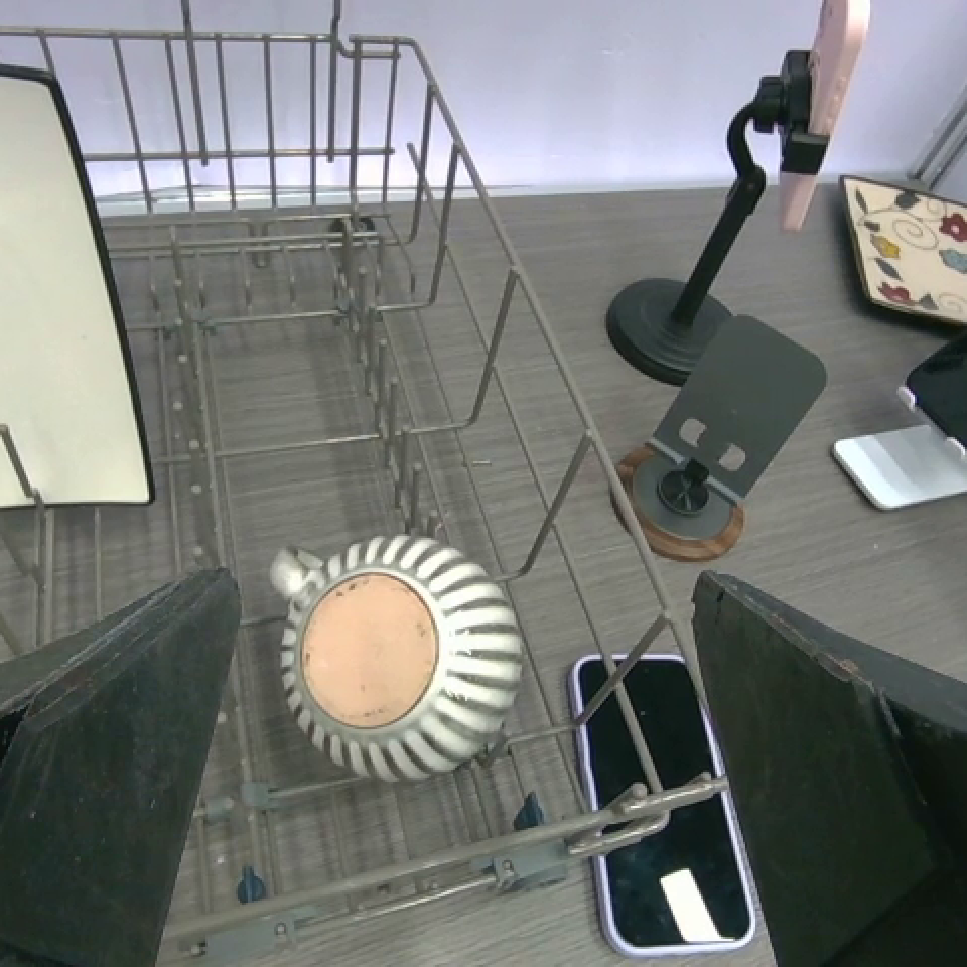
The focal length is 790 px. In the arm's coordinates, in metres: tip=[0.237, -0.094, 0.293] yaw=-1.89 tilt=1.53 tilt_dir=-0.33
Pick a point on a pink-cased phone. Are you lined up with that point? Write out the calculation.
Pink-cased phone: pixel (826, 85)
Spot straight below the gripper: (368, 881)
Error right in the picture ≈ 0.207 m
Error up in the picture ≈ 0.355 m
Picture right, in the arm's axes = (cos(yaw), sin(yaw)) = (cos(-1.89), sin(-1.89)) = (-0.314, -0.949)
Picture up, in the arm's axes = (-sin(yaw), cos(yaw)) = (0.949, -0.314)
Move = error right × picture right + error up × picture up = 0.207 × (-0.314, -0.949) + 0.355 × (0.949, -0.314) = (0.272, -0.308) m
Goal = tip + move = (0.237, -0.094) + (0.272, -0.308) = (0.509, -0.402) m
Distance to move = √(0.272² + (-0.308)²) = 0.411 m
Lined up (within 0.02 m)? 0.411 ≥ 0.02, so no
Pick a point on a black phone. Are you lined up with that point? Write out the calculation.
Black phone: pixel (673, 887)
Spot straight below the gripper: (368, 881)
Error right in the picture ≈ 0.147 m
Error up in the picture ≈ -0.002 m
Picture right, in the arm's axes = (cos(yaw), sin(yaw)) = (cos(-1.89), sin(-1.89)) = (-0.314, -0.949)
Picture up, in the arm's axes = (-sin(yaw), cos(yaw)) = (0.949, -0.314)
Move = error right × picture right + error up × picture up = 0.147 × (-0.314, -0.949) + (-0.002) × (0.949, -0.314) = (-0.048, -0.139) m
Goal = tip + move = (0.237, -0.094) + (-0.048, -0.139) = (0.189, -0.233) m
Distance to move = √((-0.048)² + (-0.139)²) = 0.147 m
Lined up (within 0.02 m)? 0.147 ≥ 0.02, so no
